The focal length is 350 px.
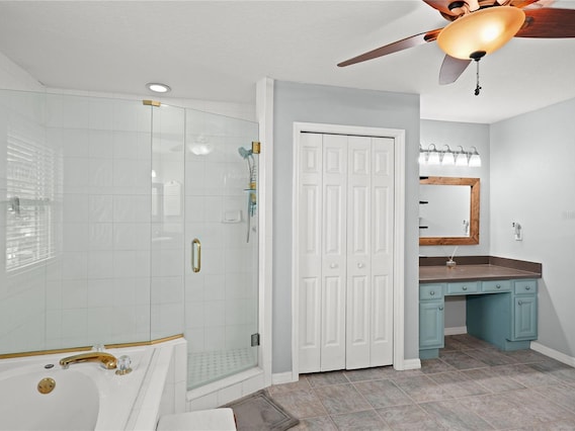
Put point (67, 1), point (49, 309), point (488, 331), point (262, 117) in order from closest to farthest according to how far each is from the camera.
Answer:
point (67, 1)
point (49, 309)
point (262, 117)
point (488, 331)

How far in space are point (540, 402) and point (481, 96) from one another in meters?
2.59

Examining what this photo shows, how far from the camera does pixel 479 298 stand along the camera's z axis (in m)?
4.08

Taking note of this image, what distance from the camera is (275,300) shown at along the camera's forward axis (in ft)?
9.69

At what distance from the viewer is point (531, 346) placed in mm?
3798

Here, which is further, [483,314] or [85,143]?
[483,314]

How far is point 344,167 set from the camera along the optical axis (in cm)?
311

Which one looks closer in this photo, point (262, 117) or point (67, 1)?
point (67, 1)

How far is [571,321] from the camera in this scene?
11.3 ft

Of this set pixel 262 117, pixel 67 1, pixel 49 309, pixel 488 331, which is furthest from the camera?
pixel 488 331

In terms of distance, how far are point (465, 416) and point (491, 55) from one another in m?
2.50

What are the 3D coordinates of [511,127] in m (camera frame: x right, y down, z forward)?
(2.52, -0.99, 4.08)

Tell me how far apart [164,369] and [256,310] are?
1.04 meters

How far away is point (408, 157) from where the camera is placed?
3.28 m

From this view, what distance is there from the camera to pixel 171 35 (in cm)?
218

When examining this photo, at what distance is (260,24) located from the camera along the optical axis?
81.0 inches

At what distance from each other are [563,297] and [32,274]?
178 inches

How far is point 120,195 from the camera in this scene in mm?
2374

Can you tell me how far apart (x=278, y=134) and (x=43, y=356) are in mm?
2266

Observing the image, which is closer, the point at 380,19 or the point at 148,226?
the point at 380,19

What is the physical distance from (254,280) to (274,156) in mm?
1055

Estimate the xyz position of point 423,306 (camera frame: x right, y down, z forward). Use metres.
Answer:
(1.30, 0.87, 3.44)

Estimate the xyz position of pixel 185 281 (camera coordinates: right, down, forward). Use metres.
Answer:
(-0.76, 0.49, 2.60)
